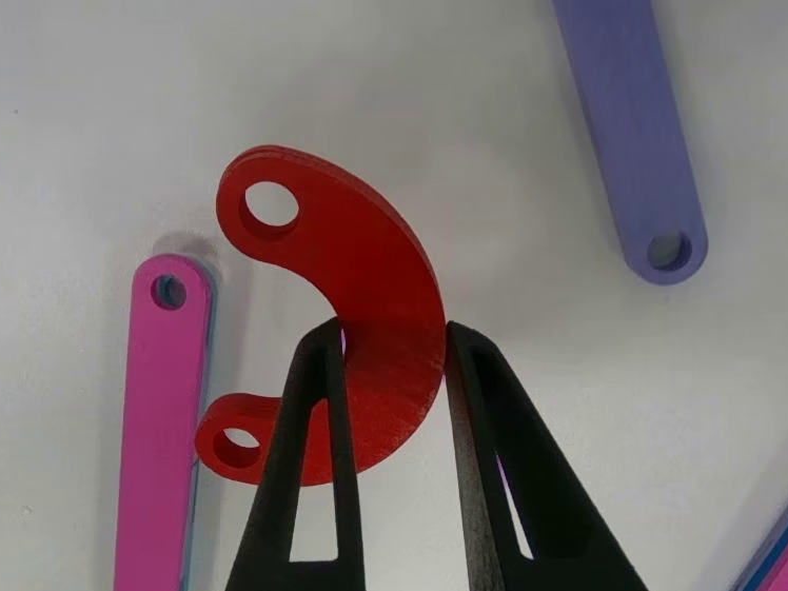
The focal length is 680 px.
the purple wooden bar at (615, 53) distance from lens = 14.8 cm
